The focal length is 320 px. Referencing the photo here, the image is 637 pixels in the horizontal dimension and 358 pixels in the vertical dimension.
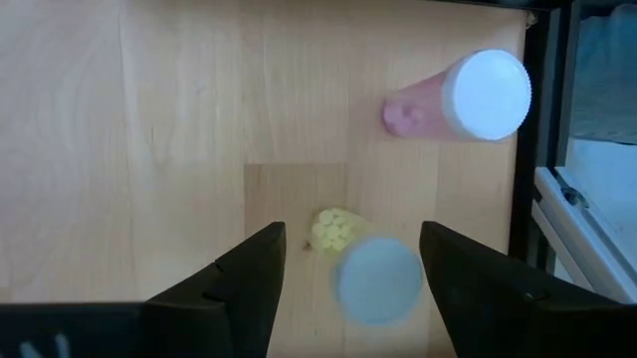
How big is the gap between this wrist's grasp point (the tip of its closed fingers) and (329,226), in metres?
0.04

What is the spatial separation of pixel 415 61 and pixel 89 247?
0.552ft

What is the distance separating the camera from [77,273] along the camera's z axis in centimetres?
13.6

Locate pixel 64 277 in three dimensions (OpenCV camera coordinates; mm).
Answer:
(-109, 41, 135)

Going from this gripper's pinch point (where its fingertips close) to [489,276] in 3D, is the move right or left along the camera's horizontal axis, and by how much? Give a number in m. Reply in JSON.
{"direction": "right", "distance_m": 0.025}

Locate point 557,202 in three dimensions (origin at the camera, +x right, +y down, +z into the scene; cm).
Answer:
(12.0, 1.0, 16.1)

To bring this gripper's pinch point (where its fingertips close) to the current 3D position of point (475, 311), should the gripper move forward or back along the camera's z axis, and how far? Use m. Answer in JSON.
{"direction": "back", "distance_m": 0.041}

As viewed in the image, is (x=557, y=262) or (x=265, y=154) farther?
(x=557, y=262)

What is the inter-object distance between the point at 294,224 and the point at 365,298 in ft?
0.22

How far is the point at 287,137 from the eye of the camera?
146 millimetres

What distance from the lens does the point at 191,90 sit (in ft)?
0.45

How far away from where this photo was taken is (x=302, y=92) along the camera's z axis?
0.475 ft

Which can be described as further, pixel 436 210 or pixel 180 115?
pixel 436 210

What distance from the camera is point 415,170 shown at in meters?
0.16

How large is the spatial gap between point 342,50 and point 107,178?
0.380 feet

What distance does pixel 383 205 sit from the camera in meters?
0.16

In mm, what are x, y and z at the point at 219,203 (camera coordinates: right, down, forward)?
(-46, 9, 144)

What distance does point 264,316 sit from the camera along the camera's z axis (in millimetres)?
82

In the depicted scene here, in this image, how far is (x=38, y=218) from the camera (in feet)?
0.43

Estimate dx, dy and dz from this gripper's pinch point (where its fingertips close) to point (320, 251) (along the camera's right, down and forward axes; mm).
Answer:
(-10, 14, 47)

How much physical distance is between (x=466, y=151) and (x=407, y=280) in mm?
97

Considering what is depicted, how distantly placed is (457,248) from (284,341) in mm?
112

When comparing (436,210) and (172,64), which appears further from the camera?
(436,210)

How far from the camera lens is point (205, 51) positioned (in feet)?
0.44

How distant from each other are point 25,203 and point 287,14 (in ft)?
0.44
